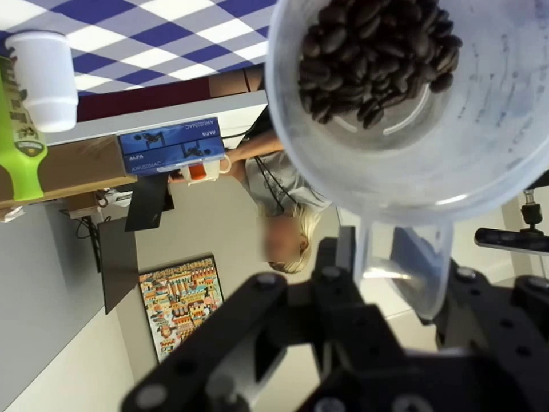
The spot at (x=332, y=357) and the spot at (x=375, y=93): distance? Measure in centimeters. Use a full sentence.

Between the spot at (x=332, y=357) and the spot at (x=375, y=93), the distance is 12.5 centimeters.

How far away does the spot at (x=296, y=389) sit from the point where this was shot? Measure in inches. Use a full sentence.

From the lens, the spot at (x=296, y=389) is about 152.5 inches away.

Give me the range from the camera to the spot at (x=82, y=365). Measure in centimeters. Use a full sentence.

The camera sees the spot at (x=82, y=365) at a depth of 245.5 centimeters.

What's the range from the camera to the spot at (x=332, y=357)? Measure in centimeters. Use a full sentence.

The spot at (x=332, y=357) lies at roughly 10.1 centimeters from the camera.

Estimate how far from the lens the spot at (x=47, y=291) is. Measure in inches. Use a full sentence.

The distance between the lens and the spot at (x=47, y=291) is 85.4 inches.

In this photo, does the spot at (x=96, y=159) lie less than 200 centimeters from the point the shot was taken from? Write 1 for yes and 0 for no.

1

